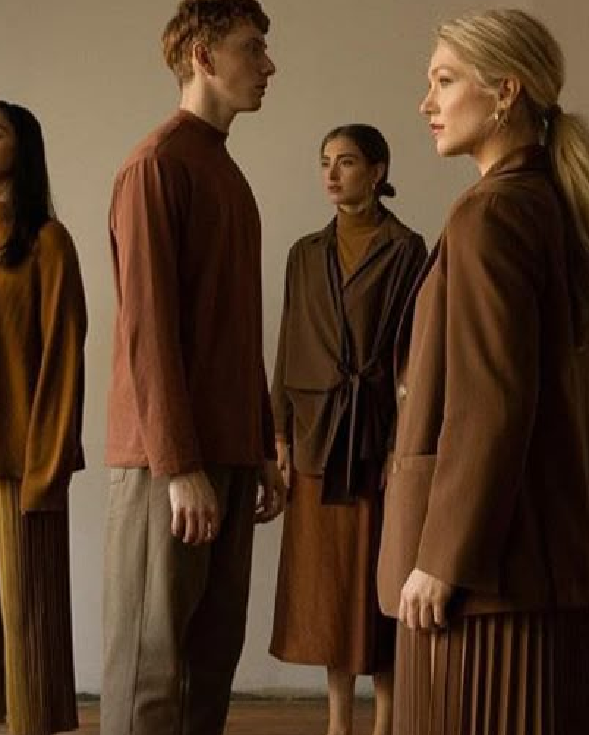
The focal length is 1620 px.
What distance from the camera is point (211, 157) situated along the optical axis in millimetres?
2953

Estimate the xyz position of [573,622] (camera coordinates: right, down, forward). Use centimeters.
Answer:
(37, 34, 210)

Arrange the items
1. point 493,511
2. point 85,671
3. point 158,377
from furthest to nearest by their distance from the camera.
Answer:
point 85,671, point 158,377, point 493,511

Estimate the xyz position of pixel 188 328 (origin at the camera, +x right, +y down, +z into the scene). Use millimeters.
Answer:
(-187, -68, 2874)

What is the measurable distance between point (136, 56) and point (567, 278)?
9.65ft

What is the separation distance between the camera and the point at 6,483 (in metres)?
3.78

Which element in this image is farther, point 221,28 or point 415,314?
point 221,28

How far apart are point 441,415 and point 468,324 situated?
133mm

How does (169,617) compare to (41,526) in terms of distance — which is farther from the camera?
(41,526)

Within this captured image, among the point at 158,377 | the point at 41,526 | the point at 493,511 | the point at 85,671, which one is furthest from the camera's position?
the point at 85,671

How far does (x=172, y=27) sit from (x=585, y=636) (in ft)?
4.73

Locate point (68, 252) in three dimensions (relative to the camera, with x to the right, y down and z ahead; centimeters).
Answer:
(-52, -26, 380)

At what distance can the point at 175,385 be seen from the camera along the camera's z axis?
2.77m

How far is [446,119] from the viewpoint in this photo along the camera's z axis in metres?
2.12

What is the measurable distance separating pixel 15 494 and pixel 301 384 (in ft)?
2.39

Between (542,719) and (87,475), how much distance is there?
290 cm

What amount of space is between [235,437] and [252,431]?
61 millimetres

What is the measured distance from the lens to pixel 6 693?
3789 millimetres

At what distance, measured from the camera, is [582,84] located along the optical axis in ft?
15.6

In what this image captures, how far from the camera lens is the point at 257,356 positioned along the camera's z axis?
9.89ft

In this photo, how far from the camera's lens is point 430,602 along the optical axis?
2.01 m

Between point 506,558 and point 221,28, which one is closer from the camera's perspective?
point 506,558

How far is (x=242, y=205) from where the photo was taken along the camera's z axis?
2.98m
